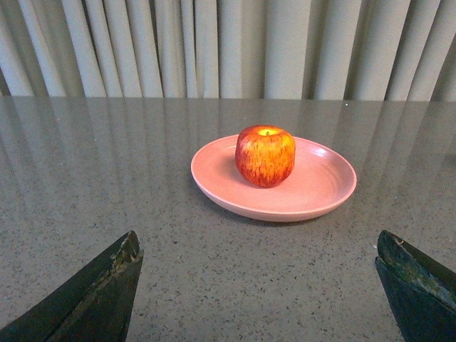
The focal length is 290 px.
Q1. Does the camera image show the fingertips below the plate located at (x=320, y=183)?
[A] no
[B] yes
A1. B

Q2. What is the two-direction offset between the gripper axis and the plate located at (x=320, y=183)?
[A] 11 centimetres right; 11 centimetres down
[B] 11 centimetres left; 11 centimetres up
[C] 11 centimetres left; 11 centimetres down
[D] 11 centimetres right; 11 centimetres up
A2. A

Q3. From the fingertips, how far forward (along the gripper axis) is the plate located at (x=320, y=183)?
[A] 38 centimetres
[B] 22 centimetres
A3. B

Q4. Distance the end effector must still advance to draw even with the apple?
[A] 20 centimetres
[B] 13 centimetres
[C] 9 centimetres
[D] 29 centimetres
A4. A

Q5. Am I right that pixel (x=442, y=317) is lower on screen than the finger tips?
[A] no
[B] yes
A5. B

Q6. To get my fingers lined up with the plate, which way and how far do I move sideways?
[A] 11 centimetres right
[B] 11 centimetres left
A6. A

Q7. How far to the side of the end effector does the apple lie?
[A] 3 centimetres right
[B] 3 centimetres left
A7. A

